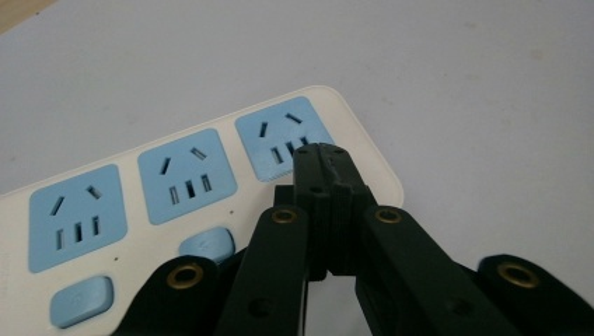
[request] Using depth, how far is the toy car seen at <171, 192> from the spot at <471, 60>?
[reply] I can't tell, because I don't see any toy car.
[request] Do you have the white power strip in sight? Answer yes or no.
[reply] Yes
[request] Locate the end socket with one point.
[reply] <280, 137>
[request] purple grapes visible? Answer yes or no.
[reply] No
